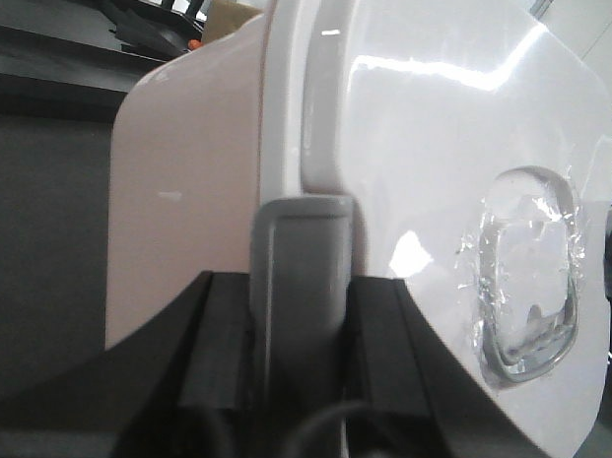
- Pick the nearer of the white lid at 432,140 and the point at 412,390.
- The point at 412,390.
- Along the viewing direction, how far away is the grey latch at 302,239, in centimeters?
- 10.2 centimeters.
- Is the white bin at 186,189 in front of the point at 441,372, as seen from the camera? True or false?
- False.
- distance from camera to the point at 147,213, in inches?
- 6.2 inches.
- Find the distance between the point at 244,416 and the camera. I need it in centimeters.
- 8.5 centimeters.
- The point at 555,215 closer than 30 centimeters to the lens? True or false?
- True.
